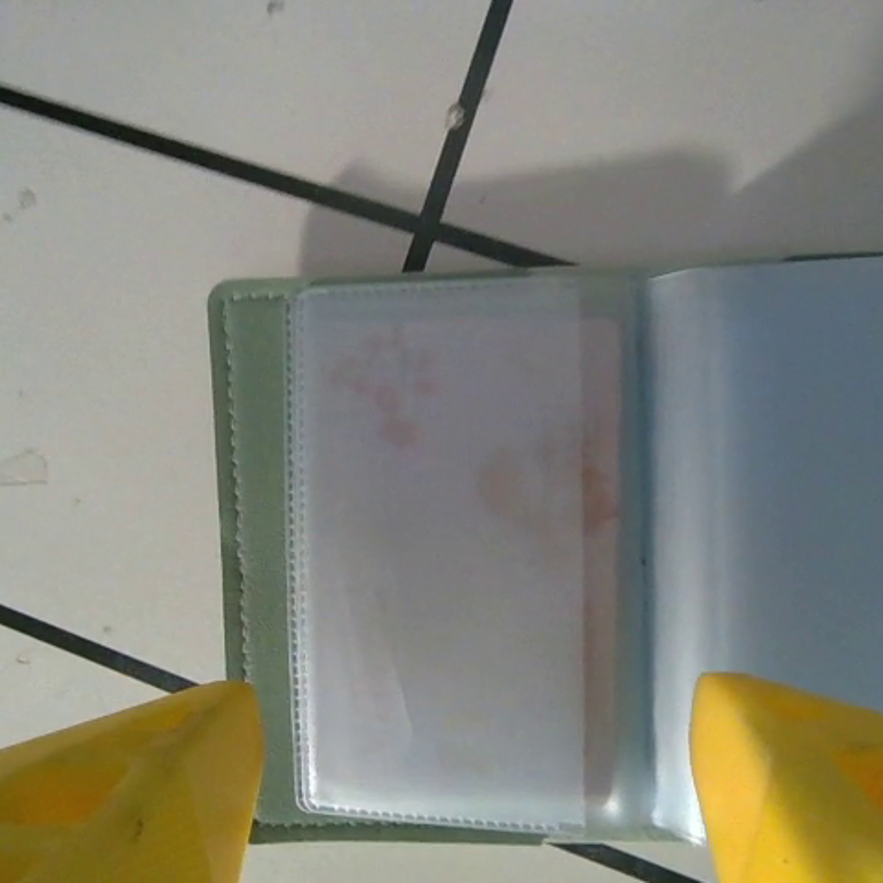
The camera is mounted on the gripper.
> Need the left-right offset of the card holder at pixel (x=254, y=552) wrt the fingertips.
left 3.9 cm
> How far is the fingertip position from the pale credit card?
3.8 cm
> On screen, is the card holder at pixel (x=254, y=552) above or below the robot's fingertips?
above
